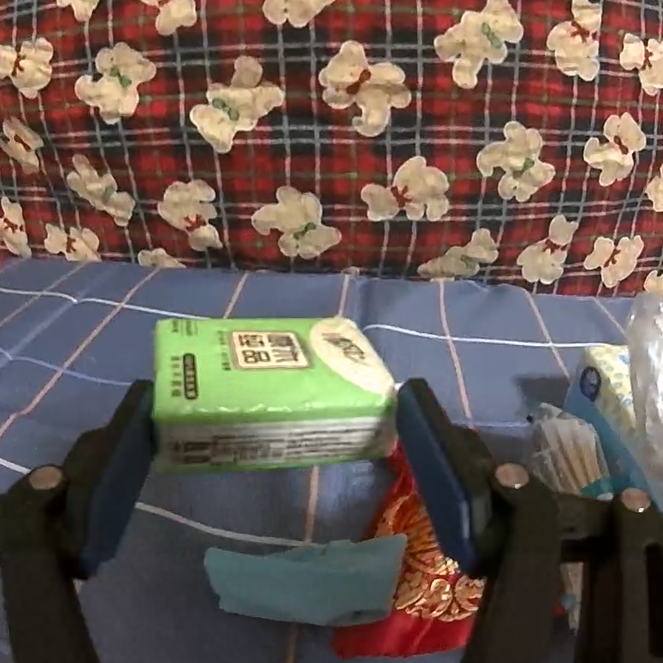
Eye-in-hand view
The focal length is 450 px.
Which side of the red pouch is the green plastic-wrapped tissue pack on in the image, left or right? left
With the gripper camera view in mind, would the green plastic-wrapped tissue pack be wider than 9 centimetres? no
Using the wrist camera's axes, express the position of the teal cloth at (343, 582) relative to the red pouch at (437, 602) as left/right, up/down and forward/back distances. Round it. left 3 centimetres; up 1 centimetre; forward 0 centimetres
In the wrist camera image, which vertical direction is the green plastic-wrapped tissue pack from the red pouch? Reply with down or up. up
